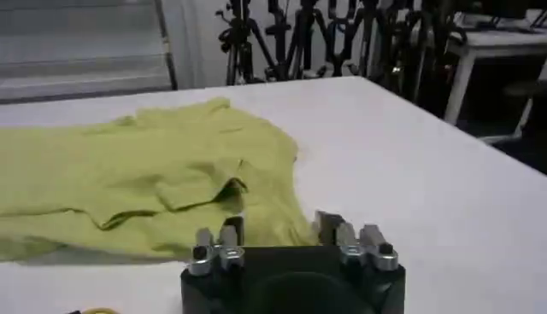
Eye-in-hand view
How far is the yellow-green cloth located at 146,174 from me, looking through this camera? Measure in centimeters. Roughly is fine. 28cm
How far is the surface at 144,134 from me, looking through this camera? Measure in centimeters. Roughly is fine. 39cm
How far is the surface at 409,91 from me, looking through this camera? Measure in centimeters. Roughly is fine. 124cm
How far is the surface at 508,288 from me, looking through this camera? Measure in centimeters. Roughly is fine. 18cm
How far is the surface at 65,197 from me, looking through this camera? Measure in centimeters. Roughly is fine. 27cm
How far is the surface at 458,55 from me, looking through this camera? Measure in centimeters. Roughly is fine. 121cm
